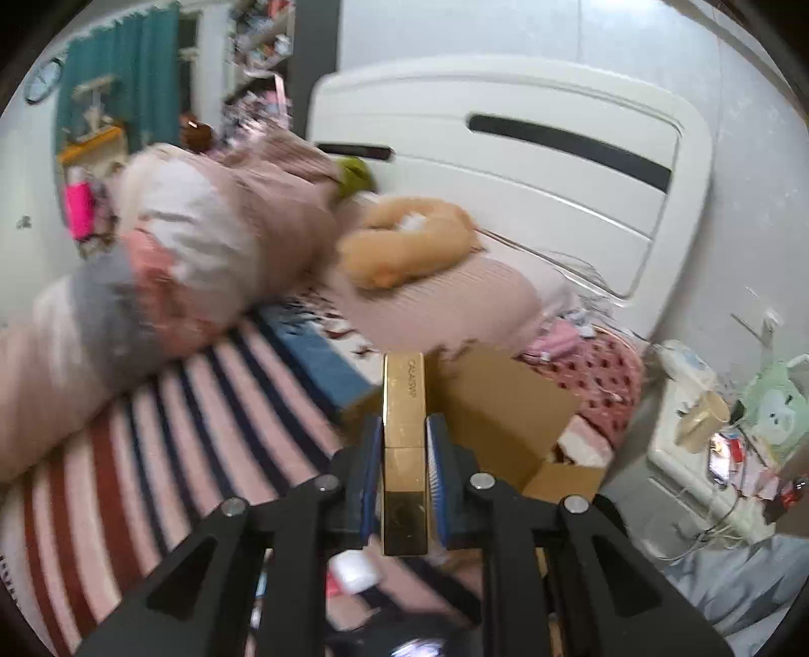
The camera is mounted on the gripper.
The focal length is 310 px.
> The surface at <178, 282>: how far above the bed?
171 mm
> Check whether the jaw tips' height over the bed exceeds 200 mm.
yes
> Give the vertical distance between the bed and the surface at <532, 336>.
51 mm
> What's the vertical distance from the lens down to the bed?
382 mm
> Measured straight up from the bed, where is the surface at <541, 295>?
100 mm
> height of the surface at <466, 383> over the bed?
127 mm
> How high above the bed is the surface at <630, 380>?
22 mm
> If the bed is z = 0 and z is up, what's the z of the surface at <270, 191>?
265 mm
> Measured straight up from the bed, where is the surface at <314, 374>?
0 mm
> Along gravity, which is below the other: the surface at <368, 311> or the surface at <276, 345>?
the surface at <276, 345>
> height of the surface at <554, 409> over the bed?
146 mm
